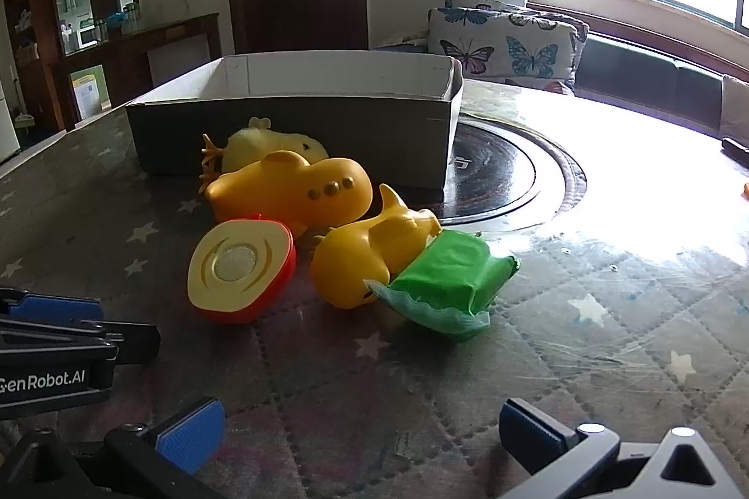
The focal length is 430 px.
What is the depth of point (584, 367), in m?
0.18
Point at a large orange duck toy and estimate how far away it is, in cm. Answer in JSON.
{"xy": [288, 189], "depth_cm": 23.1}
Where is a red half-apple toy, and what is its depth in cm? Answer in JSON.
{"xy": [242, 275], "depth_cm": 19.3}
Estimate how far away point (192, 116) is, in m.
0.30
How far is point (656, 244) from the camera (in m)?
0.25
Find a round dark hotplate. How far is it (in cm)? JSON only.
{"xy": [505, 172], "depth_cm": 33.7}
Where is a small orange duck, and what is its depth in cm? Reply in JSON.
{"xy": [362, 264], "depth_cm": 19.1}
